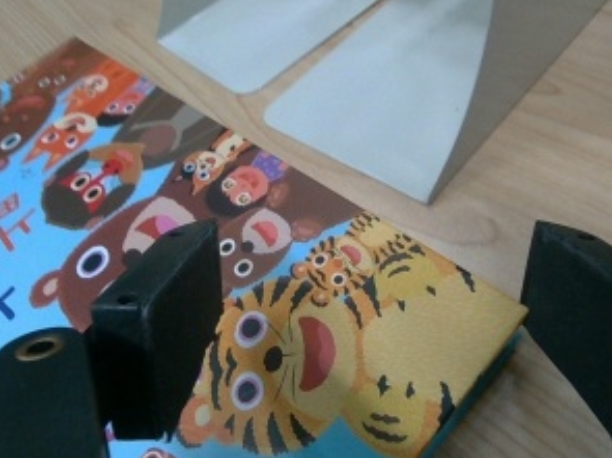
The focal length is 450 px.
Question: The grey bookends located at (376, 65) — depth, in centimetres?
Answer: 18.5

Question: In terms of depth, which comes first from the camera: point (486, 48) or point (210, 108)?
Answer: point (486, 48)

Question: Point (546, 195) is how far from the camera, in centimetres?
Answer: 13.1

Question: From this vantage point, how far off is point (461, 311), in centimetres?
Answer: 9.0

